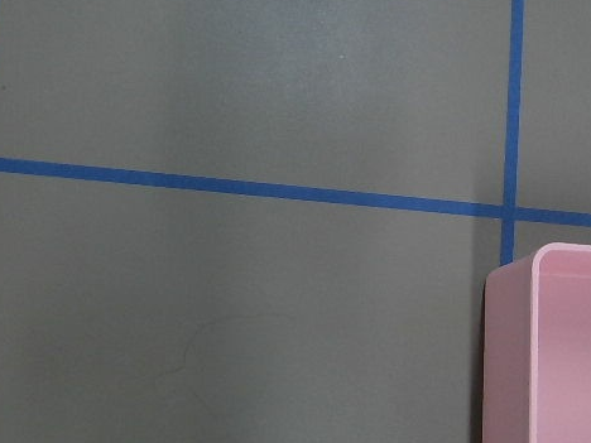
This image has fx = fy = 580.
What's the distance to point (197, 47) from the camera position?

Around 44.5 centimetres

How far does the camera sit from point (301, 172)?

Around 43.6 centimetres

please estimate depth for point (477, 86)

Around 44.8 centimetres

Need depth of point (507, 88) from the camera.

Around 44.8 centimetres

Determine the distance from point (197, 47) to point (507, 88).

Around 24.0 centimetres

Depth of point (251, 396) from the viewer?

Around 41.4 centimetres

